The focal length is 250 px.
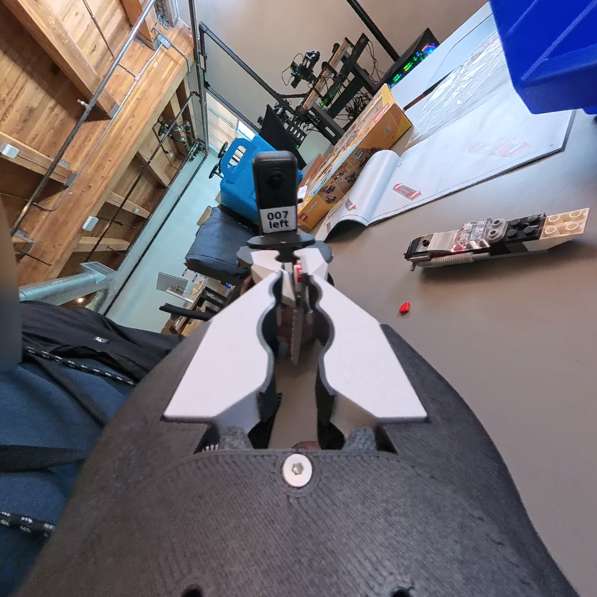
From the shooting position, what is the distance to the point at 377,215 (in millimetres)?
331

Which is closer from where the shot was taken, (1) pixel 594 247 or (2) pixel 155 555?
(2) pixel 155 555

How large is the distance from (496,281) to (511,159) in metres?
0.12

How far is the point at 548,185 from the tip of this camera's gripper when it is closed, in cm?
17.5

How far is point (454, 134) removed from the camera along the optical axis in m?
0.28

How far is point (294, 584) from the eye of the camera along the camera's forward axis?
38 millimetres

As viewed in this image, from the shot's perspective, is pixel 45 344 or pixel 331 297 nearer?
pixel 331 297

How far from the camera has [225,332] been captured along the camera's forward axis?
0.09 metres

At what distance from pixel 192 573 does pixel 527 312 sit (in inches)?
6.89

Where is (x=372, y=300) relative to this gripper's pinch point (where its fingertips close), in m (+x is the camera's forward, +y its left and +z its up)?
(0.101, -0.076, -0.016)

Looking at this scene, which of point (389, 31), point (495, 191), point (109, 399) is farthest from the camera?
point (389, 31)

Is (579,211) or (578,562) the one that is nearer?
(578,562)

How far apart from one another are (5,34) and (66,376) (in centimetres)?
417.6

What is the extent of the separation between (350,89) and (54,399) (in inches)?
126.25

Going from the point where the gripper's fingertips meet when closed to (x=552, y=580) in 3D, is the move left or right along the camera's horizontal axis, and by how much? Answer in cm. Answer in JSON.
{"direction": "right", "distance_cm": 4.4}

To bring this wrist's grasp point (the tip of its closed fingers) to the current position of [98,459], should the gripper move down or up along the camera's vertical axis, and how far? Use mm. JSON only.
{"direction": "down", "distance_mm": 50}

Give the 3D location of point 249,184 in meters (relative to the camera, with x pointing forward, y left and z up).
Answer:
(1.100, 0.216, 0.499)

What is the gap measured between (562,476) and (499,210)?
16.7 centimetres

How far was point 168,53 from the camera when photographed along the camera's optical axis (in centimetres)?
384.1

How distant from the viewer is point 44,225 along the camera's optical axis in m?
3.74

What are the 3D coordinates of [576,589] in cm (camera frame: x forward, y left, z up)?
(8.3, -9.2, -9.6)

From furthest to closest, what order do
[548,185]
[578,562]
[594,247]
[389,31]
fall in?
1. [389,31]
2. [548,185]
3. [594,247]
4. [578,562]

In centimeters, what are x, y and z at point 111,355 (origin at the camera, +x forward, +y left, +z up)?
(28.3, 21.1, -6.5)

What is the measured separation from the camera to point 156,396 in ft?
0.22

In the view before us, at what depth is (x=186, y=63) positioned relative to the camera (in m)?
3.99

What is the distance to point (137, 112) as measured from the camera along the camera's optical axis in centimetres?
385.6

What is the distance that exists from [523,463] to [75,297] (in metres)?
5.78
